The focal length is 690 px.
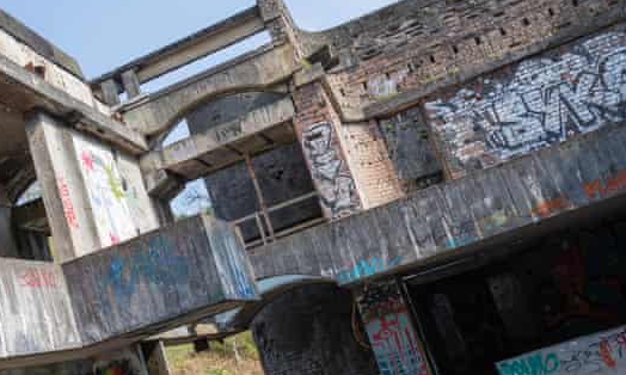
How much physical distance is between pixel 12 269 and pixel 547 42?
12401 mm

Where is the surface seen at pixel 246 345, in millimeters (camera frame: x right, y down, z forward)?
(-3435, 8173, 35015)

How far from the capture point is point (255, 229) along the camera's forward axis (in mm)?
17139

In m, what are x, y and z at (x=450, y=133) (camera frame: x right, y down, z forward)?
(3.03, -1.20, 15.79)

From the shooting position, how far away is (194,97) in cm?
1454

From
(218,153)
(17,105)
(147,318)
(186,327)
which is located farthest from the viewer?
(218,153)

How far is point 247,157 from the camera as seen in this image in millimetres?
15022

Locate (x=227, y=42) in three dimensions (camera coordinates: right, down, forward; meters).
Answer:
(-1.93, -3.25, 15.36)

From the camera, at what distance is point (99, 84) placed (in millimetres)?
14942

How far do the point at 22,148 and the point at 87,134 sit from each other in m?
2.66

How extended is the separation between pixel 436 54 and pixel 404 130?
1.90 metres

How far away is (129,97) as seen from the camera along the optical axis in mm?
14805

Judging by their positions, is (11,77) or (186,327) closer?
(11,77)

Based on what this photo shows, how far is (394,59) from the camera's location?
16.5 metres

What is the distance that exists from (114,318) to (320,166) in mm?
6765

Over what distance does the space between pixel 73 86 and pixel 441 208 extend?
22.5 ft

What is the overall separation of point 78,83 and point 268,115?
3923 mm

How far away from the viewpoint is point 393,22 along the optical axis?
1666 centimetres

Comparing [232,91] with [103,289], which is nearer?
[103,289]

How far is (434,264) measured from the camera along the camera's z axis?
14.1m

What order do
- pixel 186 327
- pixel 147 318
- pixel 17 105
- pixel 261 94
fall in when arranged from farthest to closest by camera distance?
pixel 261 94, pixel 186 327, pixel 17 105, pixel 147 318

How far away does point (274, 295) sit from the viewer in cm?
1249

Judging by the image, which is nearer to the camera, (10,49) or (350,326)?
(10,49)
